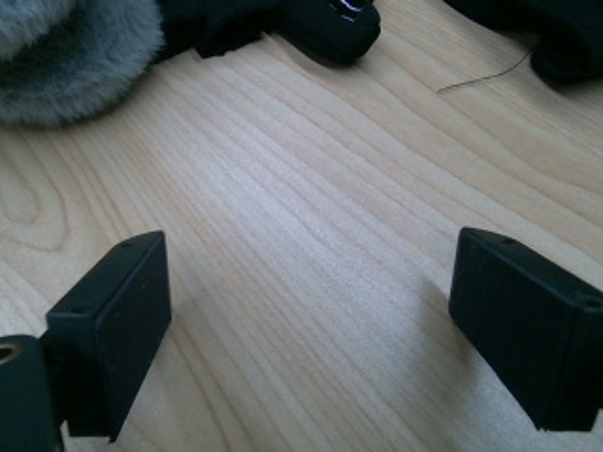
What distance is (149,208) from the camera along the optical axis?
0.118 metres

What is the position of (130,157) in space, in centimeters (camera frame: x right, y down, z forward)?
(-5.4, -2.2, 12.7)

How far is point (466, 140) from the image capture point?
0.448 ft

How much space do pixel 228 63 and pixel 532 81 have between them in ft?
0.362

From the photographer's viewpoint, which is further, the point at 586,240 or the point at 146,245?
the point at 586,240

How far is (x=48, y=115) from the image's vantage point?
0.123 meters

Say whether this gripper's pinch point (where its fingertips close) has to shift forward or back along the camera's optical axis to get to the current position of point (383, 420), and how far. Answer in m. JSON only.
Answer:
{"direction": "back", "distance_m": 0.020}

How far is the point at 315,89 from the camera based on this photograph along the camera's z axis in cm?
14.6

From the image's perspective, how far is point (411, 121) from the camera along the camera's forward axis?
14.0 centimetres

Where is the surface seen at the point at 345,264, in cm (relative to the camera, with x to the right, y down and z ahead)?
(1.2, 1.0, 11.2)

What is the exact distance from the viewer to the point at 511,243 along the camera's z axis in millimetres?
83

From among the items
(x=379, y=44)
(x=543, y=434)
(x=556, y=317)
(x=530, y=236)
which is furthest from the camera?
(x=379, y=44)

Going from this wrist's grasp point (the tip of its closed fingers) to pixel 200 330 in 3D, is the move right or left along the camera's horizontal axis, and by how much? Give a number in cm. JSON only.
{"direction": "left", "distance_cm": 2.6}

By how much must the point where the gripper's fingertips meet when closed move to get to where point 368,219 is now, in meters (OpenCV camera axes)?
(0.018, -0.008, 0.007)

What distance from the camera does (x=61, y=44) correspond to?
0.114m

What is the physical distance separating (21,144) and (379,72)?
0.125m

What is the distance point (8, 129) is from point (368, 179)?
11.9cm

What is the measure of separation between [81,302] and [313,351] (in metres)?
0.058

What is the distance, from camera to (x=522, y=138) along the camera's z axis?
0.454 feet

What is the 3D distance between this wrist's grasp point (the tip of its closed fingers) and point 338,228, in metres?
0.012

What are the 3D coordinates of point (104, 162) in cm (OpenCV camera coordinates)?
(-6.2, -2.0, 12.5)

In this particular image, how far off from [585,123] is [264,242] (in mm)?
116

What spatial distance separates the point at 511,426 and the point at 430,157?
77 mm

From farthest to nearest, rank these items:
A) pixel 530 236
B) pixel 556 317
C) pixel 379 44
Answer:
1. pixel 379 44
2. pixel 530 236
3. pixel 556 317

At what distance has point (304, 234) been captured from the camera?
11.6cm

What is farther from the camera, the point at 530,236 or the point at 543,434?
the point at 530,236
